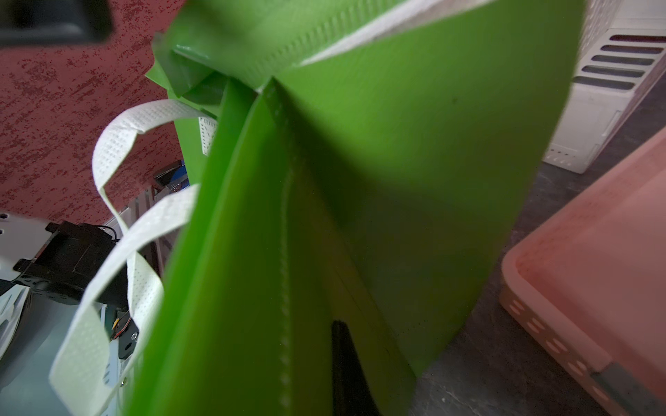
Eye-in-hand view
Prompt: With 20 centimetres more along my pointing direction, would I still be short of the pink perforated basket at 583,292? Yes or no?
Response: No

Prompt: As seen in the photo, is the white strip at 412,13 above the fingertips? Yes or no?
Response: Yes

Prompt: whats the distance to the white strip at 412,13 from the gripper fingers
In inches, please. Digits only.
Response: 4.0

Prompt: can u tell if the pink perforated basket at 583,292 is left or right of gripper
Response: right

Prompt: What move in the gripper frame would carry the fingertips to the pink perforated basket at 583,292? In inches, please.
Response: right: 8.5, down: 2.6 and forward: 3.5

